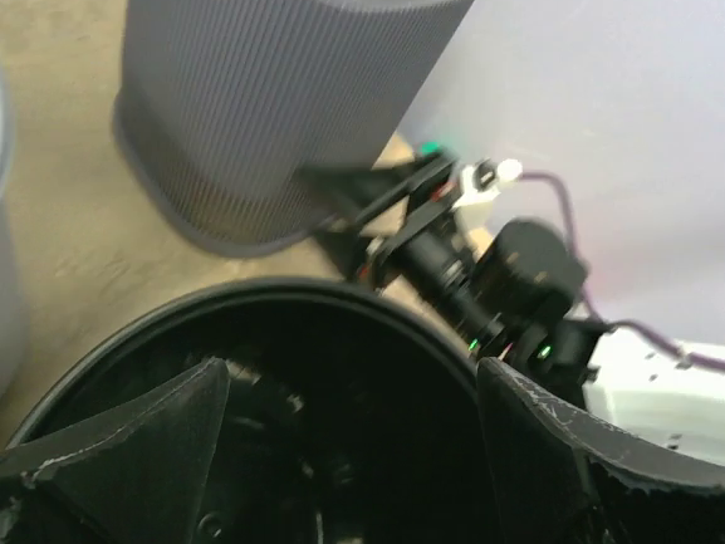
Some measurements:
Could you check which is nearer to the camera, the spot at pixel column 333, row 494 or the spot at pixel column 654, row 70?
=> The spot at pixel column 333, row 494
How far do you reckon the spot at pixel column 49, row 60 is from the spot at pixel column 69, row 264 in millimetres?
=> 233 millimetres
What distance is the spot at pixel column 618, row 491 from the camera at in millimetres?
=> 60 millimetres
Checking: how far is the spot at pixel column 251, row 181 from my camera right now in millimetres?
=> 412 millimetres
